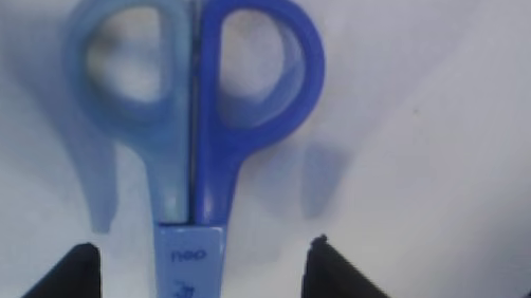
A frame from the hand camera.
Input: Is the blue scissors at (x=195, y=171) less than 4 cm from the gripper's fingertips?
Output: yes
